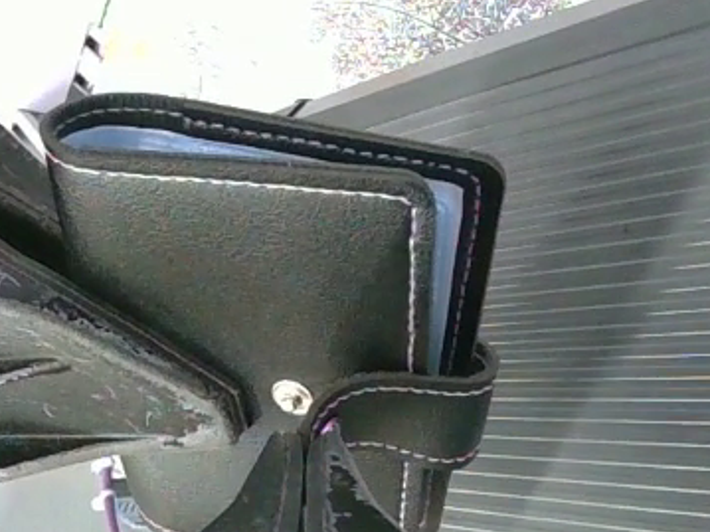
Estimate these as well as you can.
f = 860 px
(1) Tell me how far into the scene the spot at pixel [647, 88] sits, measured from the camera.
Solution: 0.208 m
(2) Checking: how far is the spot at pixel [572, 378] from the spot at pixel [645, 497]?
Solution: 0.033 m
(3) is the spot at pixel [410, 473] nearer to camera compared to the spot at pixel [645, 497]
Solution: yes
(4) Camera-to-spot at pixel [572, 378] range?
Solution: 0.211 m
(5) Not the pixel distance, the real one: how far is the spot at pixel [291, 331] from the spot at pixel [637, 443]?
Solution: 0.093 m
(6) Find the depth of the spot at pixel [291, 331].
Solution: 0.152 m
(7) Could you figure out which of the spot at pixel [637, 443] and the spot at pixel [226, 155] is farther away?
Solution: the spot at pixel [637, 443]
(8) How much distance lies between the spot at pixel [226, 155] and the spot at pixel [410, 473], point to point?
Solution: 0.066 m
